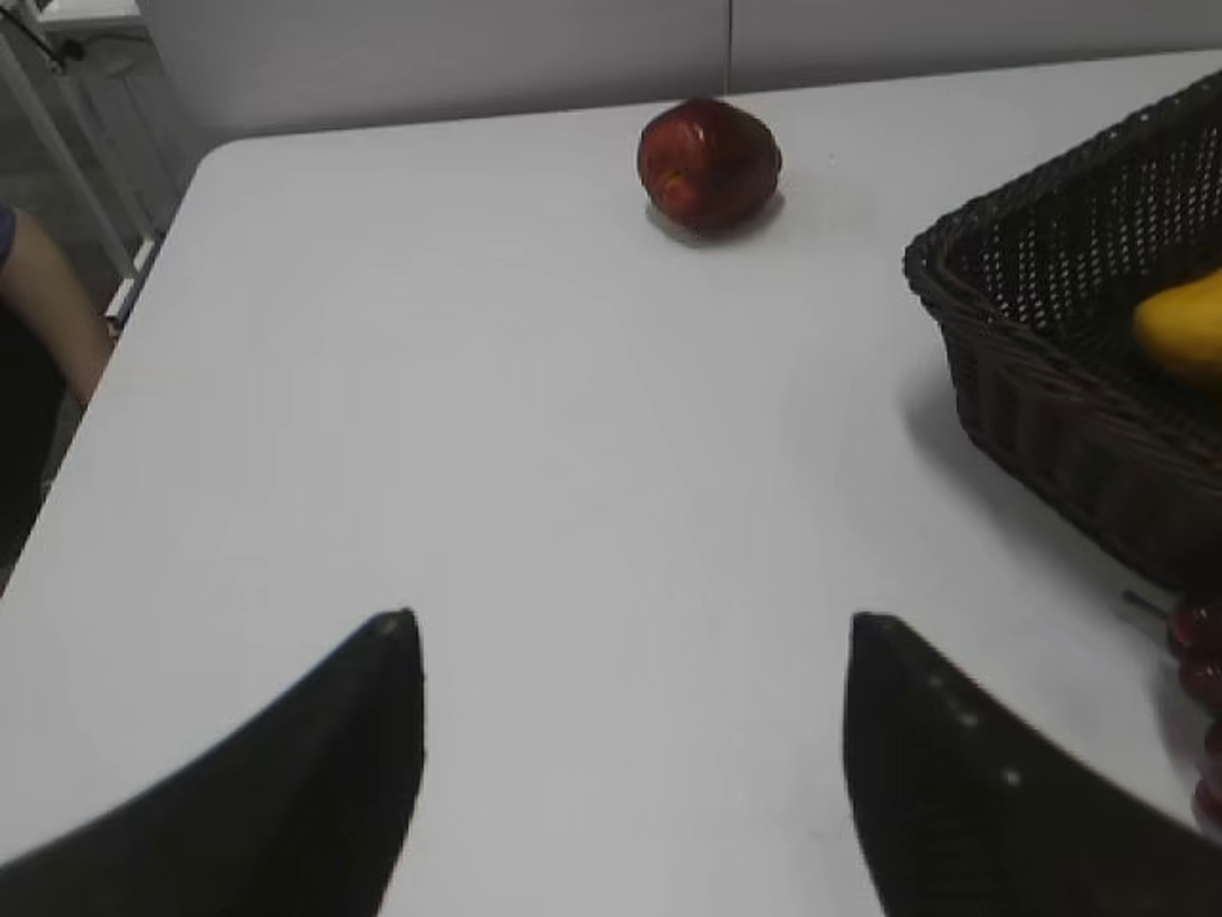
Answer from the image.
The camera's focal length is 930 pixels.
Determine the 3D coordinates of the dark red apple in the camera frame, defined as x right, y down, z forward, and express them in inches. 2.1, -6.2, 21.7
